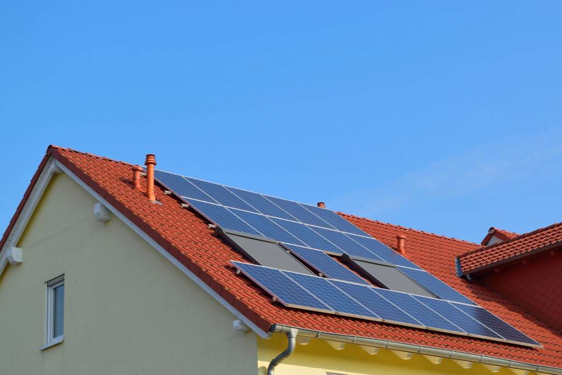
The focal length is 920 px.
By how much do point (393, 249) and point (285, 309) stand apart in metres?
7.64

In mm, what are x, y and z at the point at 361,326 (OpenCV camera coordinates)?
(1236, 2134, 14109)

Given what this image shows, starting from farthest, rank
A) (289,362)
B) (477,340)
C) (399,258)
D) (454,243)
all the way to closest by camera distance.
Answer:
(454,243)
(399,258)
(477,340)
(289,362)

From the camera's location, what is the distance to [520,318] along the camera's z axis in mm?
19547

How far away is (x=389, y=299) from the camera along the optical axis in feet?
52.3

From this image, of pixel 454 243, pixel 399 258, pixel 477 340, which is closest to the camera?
pixel 477 340

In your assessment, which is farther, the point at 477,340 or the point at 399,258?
the point at 399,258

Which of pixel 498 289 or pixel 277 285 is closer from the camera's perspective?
pixel 277 285

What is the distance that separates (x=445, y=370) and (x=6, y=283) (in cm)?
922

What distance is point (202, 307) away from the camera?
14.0m

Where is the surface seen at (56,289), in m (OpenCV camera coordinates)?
(-4.34, 1.98, 17.78)

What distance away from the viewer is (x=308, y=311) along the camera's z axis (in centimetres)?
1379

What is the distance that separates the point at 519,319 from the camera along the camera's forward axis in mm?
19359

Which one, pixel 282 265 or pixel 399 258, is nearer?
pixel 282 265

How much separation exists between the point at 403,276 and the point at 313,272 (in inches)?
118

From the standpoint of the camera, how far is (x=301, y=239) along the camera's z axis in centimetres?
1750

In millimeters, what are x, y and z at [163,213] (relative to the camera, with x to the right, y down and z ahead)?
(-2130, 467, 16609)

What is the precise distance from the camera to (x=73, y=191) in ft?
58.8

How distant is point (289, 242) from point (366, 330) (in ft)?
10.8

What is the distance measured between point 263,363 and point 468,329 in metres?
4.86

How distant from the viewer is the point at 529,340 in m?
17.1

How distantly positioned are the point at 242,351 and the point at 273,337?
492 mm

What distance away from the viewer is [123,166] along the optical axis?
19.5 metres
